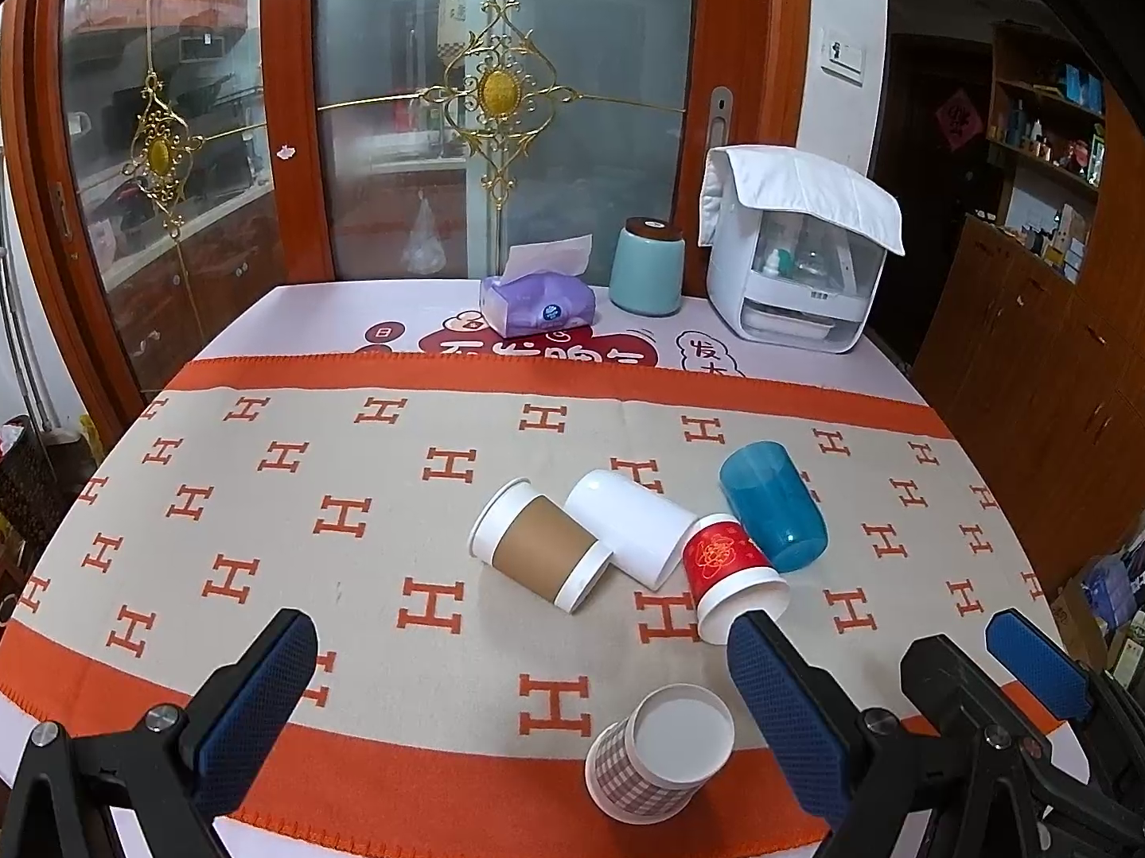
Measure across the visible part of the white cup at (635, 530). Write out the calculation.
True size ≈ 9.4 cm
Endpoints: (570, 492), (680, 556)
Size in pixels = √((680 - 570)² + (556 - 492)²) = 127 px
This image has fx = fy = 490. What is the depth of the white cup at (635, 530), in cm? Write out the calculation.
Depth = focal length · true size / size in pixels = 490 · 9.4 / 127 = 36.3 cm
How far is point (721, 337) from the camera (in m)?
0.662
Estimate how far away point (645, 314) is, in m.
0.695
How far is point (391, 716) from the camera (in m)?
0.280
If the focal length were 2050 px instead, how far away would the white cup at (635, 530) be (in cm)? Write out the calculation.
Depth = focal length · true size / size in pixels = 2050 · 9.4 / 127 = 151.7 cm
